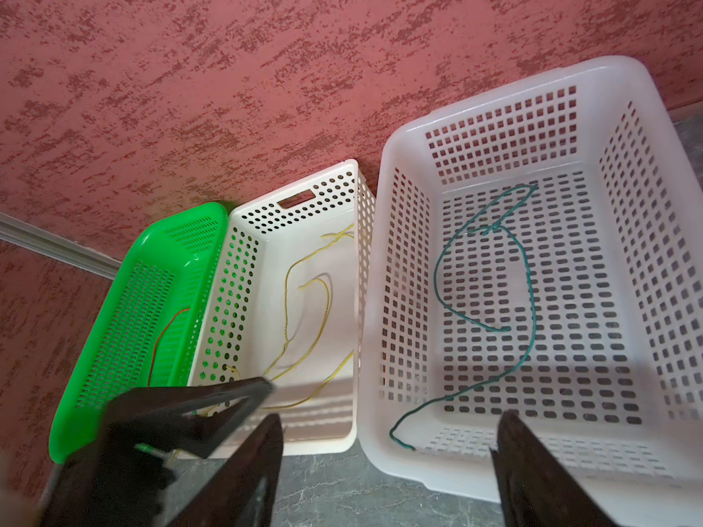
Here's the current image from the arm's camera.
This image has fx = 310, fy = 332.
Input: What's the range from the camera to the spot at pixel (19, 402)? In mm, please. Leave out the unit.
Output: 686
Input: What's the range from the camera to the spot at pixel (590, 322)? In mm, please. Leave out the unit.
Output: 284
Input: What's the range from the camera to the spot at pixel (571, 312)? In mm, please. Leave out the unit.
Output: 295
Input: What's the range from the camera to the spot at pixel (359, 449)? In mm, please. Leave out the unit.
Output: 366
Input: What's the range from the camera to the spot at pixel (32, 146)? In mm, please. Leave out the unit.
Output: 498
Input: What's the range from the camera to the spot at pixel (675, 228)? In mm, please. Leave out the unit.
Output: 209
